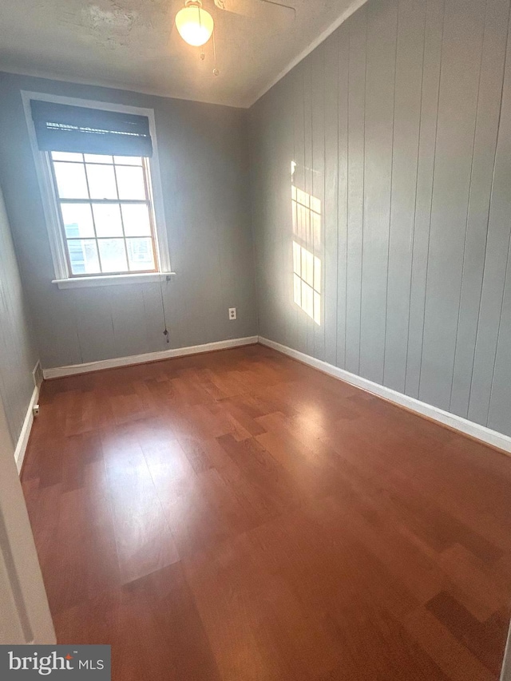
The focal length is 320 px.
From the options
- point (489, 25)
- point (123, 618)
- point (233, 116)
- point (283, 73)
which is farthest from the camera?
point (233, 116)

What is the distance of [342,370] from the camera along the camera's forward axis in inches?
106

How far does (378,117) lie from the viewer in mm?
2037

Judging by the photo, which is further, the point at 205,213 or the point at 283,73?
the point at 205,213

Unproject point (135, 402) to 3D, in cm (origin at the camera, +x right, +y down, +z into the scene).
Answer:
(-91, 47, 246)

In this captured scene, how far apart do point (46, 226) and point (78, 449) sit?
80.2 inches

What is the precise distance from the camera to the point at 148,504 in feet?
4.66

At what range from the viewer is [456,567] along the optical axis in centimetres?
107

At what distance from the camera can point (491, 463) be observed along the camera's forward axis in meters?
1.59

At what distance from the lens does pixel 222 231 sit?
3.54 metres

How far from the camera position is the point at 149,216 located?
10.6ft

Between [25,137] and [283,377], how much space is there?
2.90 m

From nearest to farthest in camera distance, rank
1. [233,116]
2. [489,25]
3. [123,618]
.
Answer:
[123,618] → [489,25] → [233,116]

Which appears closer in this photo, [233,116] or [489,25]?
[489,25]

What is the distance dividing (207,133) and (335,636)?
12.5 ft

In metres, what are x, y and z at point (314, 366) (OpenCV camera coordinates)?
(0.54, 0.24, 3.01)

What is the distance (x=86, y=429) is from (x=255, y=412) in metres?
1.10

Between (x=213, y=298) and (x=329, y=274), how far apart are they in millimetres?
1447

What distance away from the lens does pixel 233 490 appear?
148 cm

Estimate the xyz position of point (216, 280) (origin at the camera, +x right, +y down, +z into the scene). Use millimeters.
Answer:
(-431, -666, 3609)

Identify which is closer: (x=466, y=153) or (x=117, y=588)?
(x=117, y=588)

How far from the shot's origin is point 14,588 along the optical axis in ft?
1.99

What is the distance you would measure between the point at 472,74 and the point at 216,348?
117 inches
